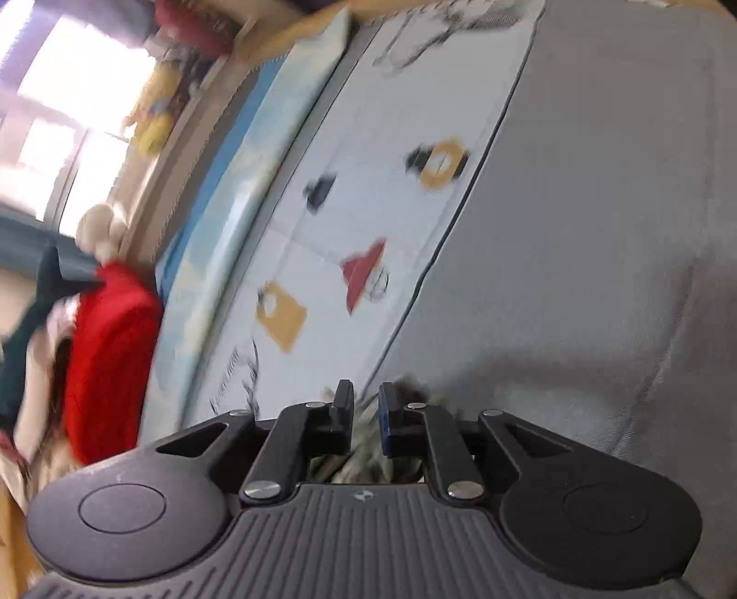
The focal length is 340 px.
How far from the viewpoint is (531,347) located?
214mm

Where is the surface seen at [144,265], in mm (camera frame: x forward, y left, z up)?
(1098, 818, 160)

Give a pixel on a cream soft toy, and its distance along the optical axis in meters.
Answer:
(99, 227), 0.981 meters

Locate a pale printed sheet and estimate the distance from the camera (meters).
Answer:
(368, 212), 0.359 meters

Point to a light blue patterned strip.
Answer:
(240, 216)

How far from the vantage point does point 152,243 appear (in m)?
1.083

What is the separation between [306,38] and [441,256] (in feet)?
2.451

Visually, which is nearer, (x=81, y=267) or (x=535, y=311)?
(x=535, y=311)

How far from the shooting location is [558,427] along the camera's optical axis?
0.614ft

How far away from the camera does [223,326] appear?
1.766ft

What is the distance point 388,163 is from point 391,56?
0.217 m

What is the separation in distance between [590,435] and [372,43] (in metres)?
0.610

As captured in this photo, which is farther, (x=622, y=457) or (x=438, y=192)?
(x=438, y=192)

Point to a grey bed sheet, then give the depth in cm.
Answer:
(599, 257), 19.2 cm

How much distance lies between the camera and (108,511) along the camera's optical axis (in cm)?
4.1

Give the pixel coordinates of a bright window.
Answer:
(69, 106)

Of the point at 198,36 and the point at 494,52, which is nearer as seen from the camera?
the point at 494,52

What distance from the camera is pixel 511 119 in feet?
0.851

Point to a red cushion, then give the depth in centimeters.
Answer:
[110, 360], 67.3 centimeters

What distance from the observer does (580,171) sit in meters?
0.210

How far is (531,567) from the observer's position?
0.117 ft

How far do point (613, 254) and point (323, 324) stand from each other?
11.05 inches

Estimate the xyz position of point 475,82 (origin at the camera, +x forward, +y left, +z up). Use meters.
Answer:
(0.296, -0.118, 0.239)
